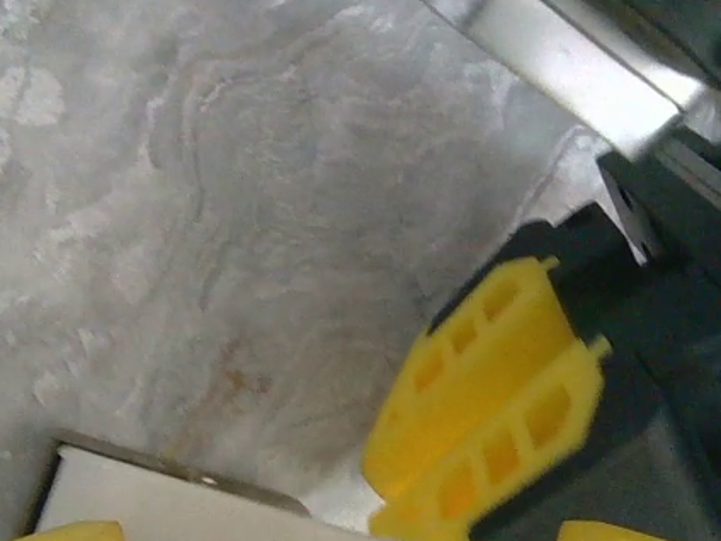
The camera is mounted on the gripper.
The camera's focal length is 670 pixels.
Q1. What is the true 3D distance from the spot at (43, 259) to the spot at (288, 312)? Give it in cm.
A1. Roughly 5.5 cm.

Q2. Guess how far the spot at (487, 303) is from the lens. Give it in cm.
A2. Its depth is about 14.8 cm.

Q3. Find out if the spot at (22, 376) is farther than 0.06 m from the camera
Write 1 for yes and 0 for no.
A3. 1

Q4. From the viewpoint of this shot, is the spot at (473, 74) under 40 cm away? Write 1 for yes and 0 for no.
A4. 1

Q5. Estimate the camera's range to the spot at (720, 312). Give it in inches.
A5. 3.9 in, roughly.

